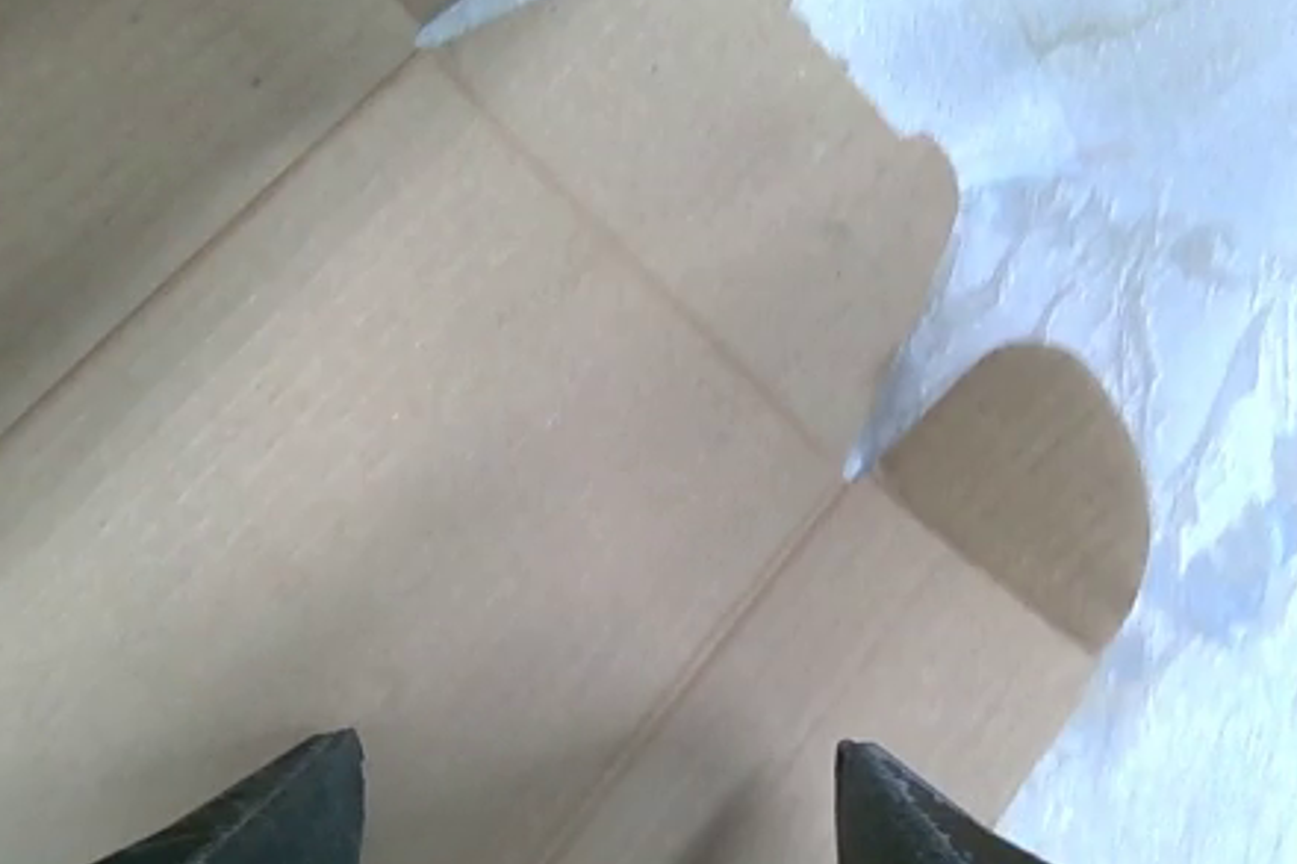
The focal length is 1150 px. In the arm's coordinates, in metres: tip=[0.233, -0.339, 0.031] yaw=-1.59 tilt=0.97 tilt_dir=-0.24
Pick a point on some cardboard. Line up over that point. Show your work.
Cardboard: pixel (249, 375)
Going straight down, the gripper lands at: (561, 757)
Offset right in the image ≈ -0.044 m
Offset up in the image ≈ 0.051 m
Image right, in the arm's axes = (cos(yaw), sin(yaw)) = (cos(-1.59), sin(-1.59)) = (-0.019, -1.000)
Image up, in the arm's axes = (-sin(yaw), cos(yaw)) = (1.000, -0.019)
Move = offset right × image right + offset up × image up = -0.044 × (-0.019, -1.000) + 0.051 × (1.000, -0.019) = (0.052, 0.043) m
Goal = tip + move = (0.233, -0.339) + (0.052, 0.043) = (0.285, -0.296) m
Distance to move = √(0.052² + 0.043²) = 0.067 m
Lined up to begin with (within 0.02 m)? 0.067 ≥ 0.02, so no
